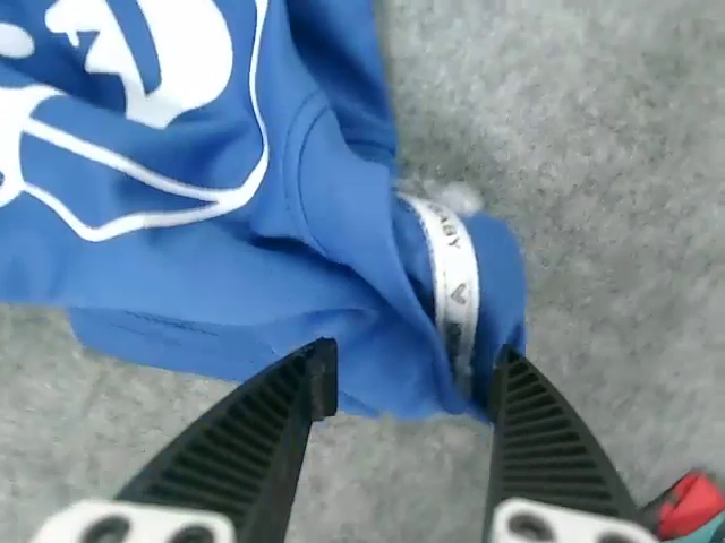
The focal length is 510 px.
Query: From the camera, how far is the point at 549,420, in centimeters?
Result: Approx. 9.9 cm
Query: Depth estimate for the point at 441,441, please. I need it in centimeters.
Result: Approx. 19.7 cm
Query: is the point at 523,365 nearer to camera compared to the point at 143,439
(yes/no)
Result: Yes
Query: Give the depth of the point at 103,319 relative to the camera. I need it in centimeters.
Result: Approx. 17.2 cm
